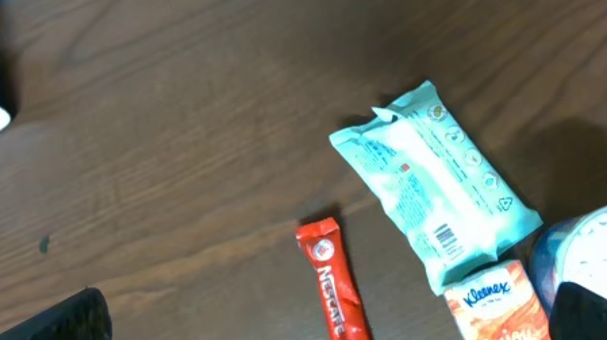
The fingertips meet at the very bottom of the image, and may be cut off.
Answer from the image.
lateral offset of the red stick packet at <318, 235> from the gripper fingers in millimetres? Roughly is fine. Count right as positive.
Answer:
-4
Relative to where the hand is now, is the pale green packet at <463, 219> left or right?
Answer:
right
would 120 millimeters of forward travel leave the gripper short of the red stick packet at <318, 235>
Answer:
Yes
